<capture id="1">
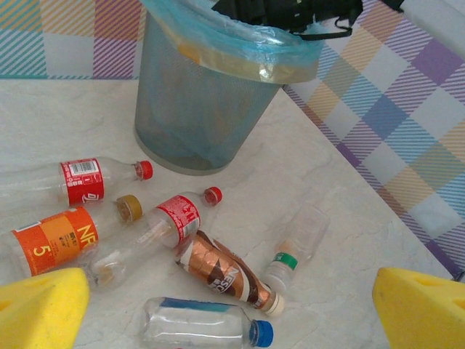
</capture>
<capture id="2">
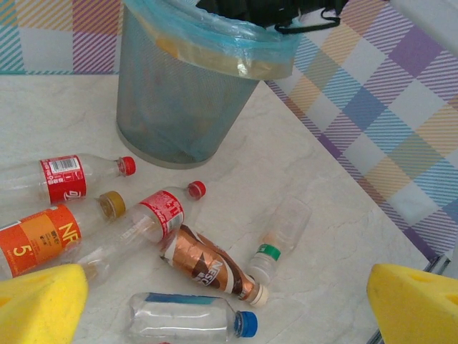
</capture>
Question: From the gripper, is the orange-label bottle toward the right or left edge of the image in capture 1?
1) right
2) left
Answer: 2) left

